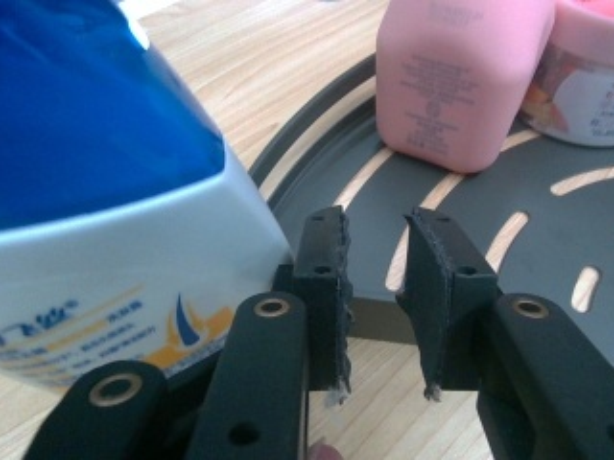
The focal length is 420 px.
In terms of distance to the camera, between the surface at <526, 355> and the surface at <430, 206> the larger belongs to the surface at <430, 206>.
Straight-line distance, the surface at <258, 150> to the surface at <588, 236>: 18.2 cm.
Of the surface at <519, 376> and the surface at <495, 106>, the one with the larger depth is the surface at <495, 106>.
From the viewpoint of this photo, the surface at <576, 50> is 18.4 cm away.
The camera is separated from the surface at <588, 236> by 19.0 cm.
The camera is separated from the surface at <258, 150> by 25.1 cm.
